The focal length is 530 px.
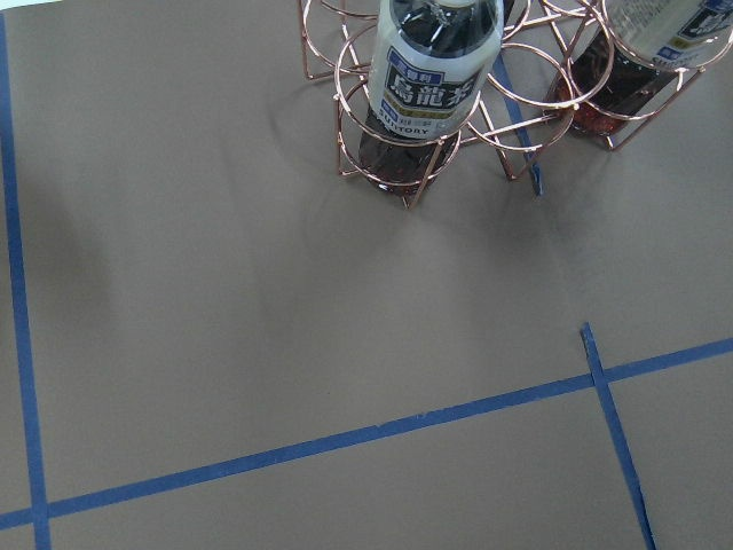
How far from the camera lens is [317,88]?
1.424ft

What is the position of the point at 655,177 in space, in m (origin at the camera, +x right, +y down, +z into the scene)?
(0.233, -0.082, 0.429)

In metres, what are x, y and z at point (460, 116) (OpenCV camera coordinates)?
(0.053, -0.091, 0.299)

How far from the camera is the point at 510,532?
0.365 metres

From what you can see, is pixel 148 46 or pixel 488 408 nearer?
pixel 488 408

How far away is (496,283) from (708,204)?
188 mm

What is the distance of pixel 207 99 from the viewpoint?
0.428 meters

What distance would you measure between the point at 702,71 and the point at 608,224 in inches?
4.98

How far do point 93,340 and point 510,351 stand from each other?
0.302m

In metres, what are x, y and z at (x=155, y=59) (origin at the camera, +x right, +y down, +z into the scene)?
(-0.173, -0.179, 0.434)

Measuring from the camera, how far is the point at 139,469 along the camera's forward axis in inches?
14.33

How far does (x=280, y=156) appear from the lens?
41.9 centimetres

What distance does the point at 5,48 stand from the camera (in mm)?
430

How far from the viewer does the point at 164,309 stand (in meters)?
0.389

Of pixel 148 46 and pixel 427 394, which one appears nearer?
pixel 427 394

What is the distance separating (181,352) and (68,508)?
0.125m

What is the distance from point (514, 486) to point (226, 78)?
1.251 feet

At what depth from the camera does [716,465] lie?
1.248 feet

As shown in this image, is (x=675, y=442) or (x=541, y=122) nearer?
(x=675, y=442)

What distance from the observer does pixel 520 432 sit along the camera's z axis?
0.380 meters

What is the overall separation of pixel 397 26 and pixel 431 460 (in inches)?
10.88
